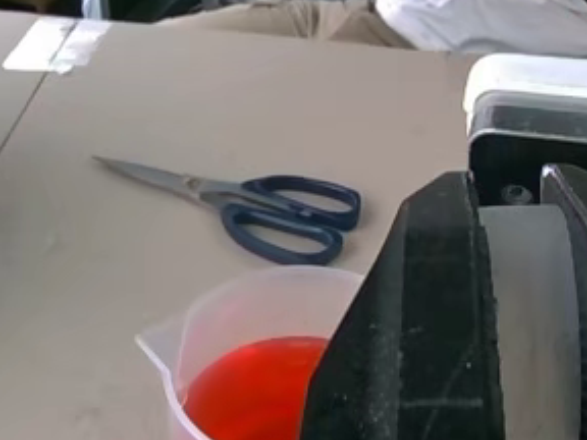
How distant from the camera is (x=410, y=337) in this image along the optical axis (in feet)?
0.21

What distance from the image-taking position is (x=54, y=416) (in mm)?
377

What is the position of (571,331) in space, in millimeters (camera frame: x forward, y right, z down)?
(74, 26, 11)

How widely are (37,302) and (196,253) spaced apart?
0.08 m

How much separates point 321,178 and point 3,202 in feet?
0.61

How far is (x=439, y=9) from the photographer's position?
104.3 centimetres

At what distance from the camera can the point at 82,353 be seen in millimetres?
405

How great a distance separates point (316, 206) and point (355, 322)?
43.4 cm

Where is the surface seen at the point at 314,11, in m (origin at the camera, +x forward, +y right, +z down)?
(1.144, 0.032, -0.299)

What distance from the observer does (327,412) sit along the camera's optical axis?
0.07 metres

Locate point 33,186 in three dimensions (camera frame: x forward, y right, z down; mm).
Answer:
(506, -150, -21)

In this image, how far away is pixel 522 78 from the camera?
173mm

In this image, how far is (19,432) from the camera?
37.0 cm

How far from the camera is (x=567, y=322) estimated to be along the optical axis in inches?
2.94

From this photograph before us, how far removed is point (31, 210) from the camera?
48.8cm
